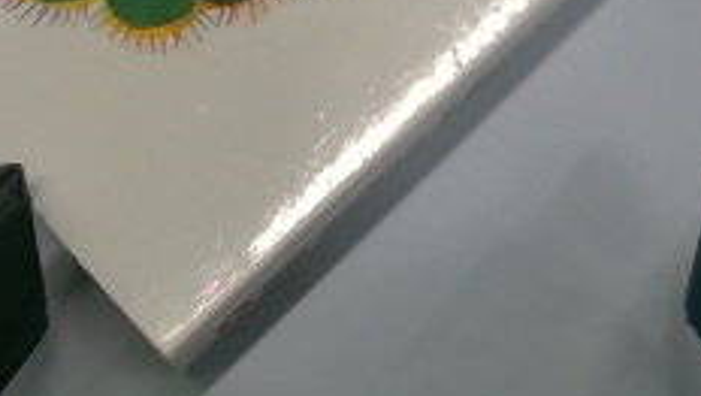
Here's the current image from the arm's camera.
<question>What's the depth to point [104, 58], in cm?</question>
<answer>8.7 cm</answer>
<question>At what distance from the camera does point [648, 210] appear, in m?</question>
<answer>0.109 m</answer>
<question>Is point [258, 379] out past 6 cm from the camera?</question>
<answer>Yep</answer>
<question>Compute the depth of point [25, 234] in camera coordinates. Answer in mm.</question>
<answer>74 mm</answer>
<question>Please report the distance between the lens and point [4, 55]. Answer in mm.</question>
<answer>86 mm</answer>
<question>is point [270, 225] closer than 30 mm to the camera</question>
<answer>Nope</answer>
